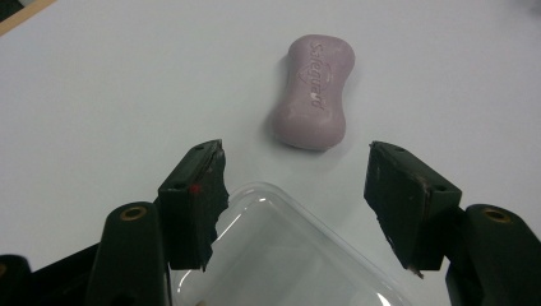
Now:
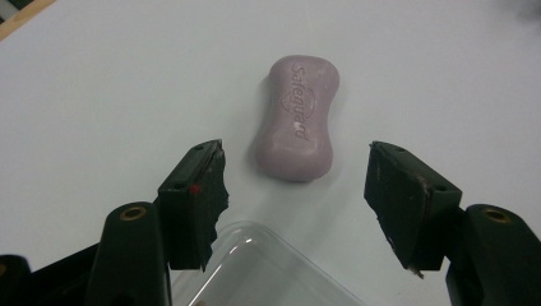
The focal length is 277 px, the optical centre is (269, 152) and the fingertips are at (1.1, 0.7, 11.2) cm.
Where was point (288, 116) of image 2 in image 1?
[305, 87]
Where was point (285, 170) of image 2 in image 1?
[300, 136]
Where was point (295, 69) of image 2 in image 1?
[313, 46]
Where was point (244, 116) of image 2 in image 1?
[262, 88]
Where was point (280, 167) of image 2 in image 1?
[295, 133]
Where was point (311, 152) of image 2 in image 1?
[326, 120]
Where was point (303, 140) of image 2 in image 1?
[318, 109]
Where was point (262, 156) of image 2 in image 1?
[279, 123]
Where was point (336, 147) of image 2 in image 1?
[349, 119]
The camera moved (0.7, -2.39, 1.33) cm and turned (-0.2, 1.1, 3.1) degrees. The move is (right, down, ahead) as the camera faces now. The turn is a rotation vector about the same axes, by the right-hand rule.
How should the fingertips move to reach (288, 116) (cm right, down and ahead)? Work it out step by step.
Match in image 1: (305, 87)
Lens distortion: small
With the camera's turn undone = (305, 87) rotated by (0.2, -1.1, -3.1) degrees = (296, 84)
Parallax in y = 84 - 116 = -32 px
Pixels from centre = 84 - 152 = -68 px
Depth = (focal length × move down - pixels from centre × move ahead) / parallax = (277 × (-2.39) - (-68) × 1.33) / (-32) = (-662.03 - (-90.44)) / (-32) = -571.59 / (-32) = 17.9 cm
Right of the camera = (x - centre x) × depth / focal length = (288 - 269) × 17.9 / 277 = 1.2 cm
Down from the camera = (y - centre y) × depth / focal length = (116 - 152) × 17.9 / 277 = -2.3 cm
From the fingertips = (right, down, depth) - fingertips = (1.2, -2.3, 17.9) - (1.1, 0.7, 11.2) = (0.1, -3.0, 6.7) cm
Is that point where the fingertips would close? no
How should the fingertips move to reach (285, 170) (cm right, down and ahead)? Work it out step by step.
Match in image 1: (300, 136)
Lens distortion: small
With the camera's turn undone = (300, 136) rotated by (0.2, -1.1, -3.1) degrees = (294, 134)
Parallax in y = 134 - 170 = -36 px
Pixels from centre = 134 - 152 = -18 px
Depth = (focal length × move down - pixels from centre × move ahead) / parallax = (277 × (-2.39) - (-18) × 1.33) / (-36) = (-662.03 - (-23.94)) / (-36) = -638.09 / (-36) = 17.7 cm
Right of the camera = (x - centre x) × depth / focal length = (285 - 269) × 17.7 / 277 = 1.0 cm
Down from the camera = (y - centre y) × depth / focal length = (170 - 152) × 17.7 / 277 = 1.2 cm
From the fingertips = (right, down, depth) - fingertips = (1.0, 1.2, 17.7) - (1.1, 0.7, 11.2) = (-0.1, 0.5, 6.5) cm
Is that point where the fingertips would close? no
